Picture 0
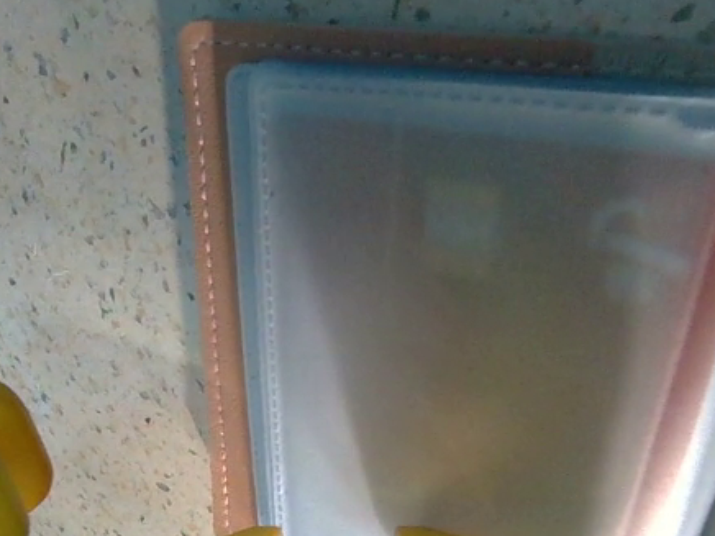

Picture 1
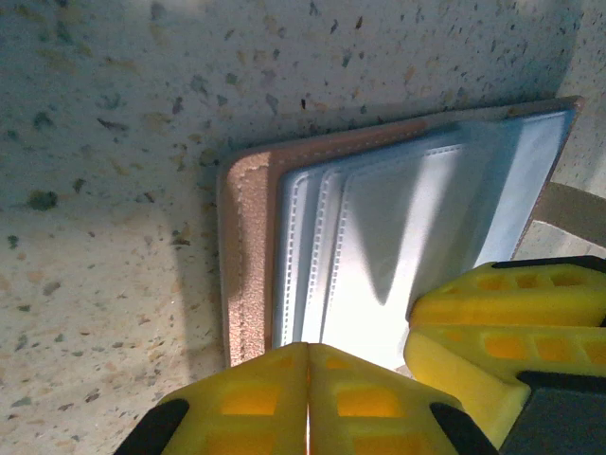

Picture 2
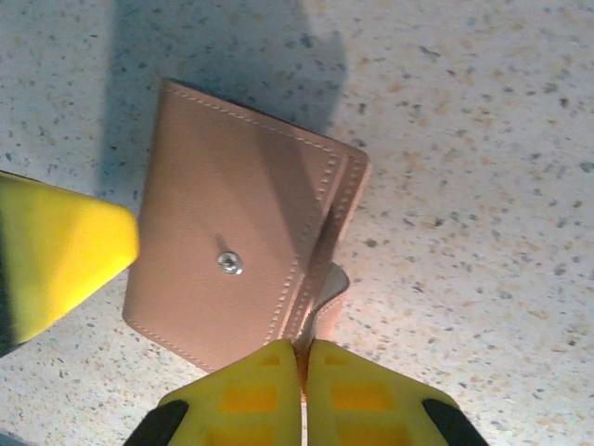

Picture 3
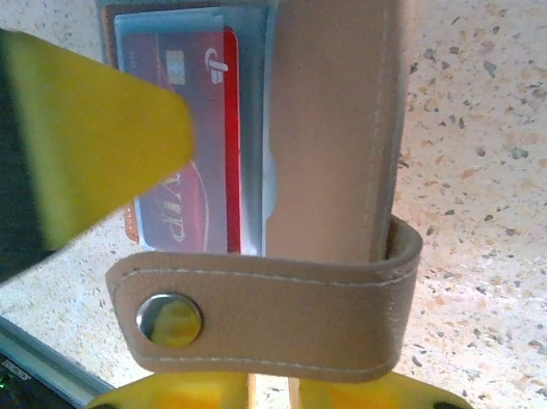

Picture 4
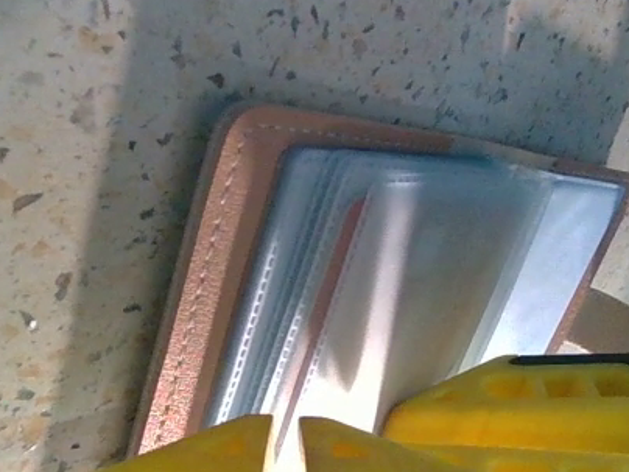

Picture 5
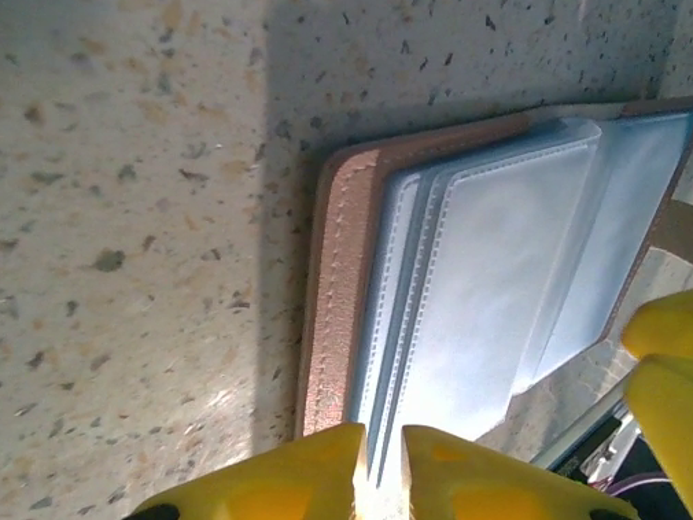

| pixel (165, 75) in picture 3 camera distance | 13.6 cm. |
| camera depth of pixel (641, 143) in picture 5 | 14.6 cm. |
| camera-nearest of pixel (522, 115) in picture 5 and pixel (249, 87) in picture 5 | Pixel (249, 87) in picture 5. |
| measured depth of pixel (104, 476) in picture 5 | 9.0 cm. |
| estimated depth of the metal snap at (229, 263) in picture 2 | 12.8 cm. |
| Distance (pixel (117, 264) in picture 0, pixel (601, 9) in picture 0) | 10.3 cm. |
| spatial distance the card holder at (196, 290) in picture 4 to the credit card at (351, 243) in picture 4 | 2.9 cm. |
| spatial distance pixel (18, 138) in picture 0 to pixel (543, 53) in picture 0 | 11.4 cm. |
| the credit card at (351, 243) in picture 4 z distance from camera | 10.6 cm. |
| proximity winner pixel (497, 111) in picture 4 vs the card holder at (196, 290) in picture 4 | The card holder at (196, 290) in picture 4. |
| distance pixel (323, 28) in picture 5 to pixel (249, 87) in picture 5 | 1.4 cm. |
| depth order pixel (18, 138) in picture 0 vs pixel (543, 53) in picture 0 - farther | Pixel (18, 138) in picture 0. |
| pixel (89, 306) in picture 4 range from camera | 8.7 cm. |
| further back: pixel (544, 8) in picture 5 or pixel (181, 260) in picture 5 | Pixel (544, 8) in picture 5. |
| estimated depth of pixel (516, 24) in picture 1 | 10.7 cm. |
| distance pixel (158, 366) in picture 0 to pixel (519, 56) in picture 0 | 9.9 cm. |
